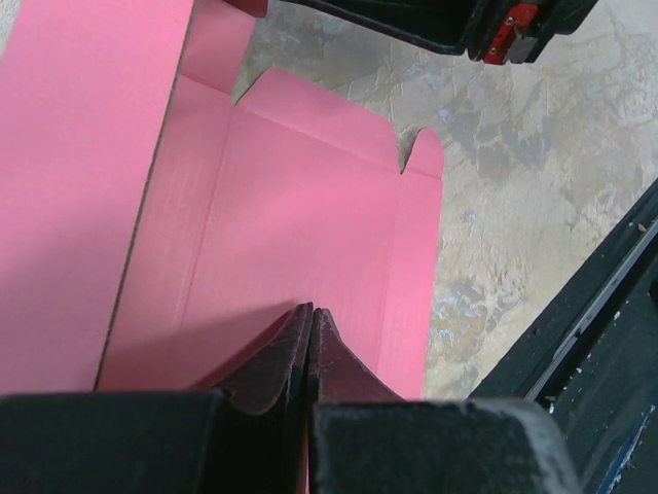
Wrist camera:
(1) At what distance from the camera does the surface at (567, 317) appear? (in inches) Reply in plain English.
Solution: The surface at (567, 317) has a depth from the camera of 9.6in.
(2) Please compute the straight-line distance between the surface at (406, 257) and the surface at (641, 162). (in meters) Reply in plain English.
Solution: The distance separating the surface at (406, 257) and the surface at (641, 162) is roughly 0.250m.
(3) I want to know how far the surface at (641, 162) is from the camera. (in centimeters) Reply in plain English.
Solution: Measured from the camera, the surface at (641, 162) is 30.7cm away.
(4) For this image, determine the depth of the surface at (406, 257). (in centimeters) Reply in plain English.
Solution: From where the picture was taken, the surface at (406, 257) is about 18.1cm away.
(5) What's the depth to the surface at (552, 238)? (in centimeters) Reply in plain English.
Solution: The z-distance from the camera to the surface at (552, 238) is 23.9cm.
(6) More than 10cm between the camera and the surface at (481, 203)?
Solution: Yep.
